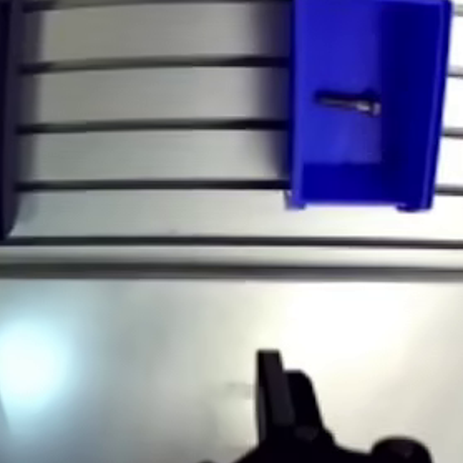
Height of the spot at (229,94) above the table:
0 cm
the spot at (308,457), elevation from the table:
39 cm
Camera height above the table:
48 cm
